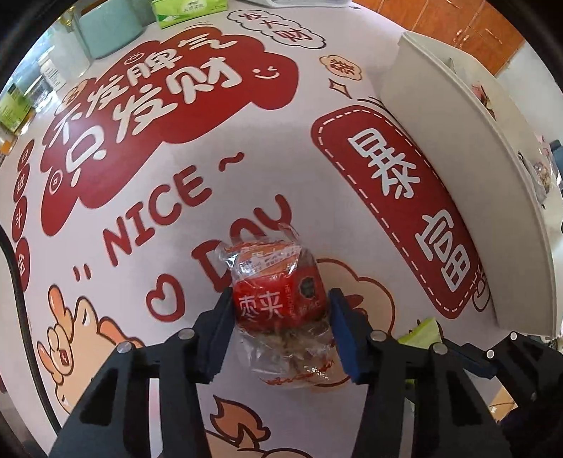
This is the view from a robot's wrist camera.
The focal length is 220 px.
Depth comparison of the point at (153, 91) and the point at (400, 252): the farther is the point at (153, 91).
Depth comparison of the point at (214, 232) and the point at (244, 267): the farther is the point at (214, 232).
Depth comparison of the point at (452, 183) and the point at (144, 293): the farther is the point at (452, 183).
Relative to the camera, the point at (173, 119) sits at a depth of 15 centimeters.
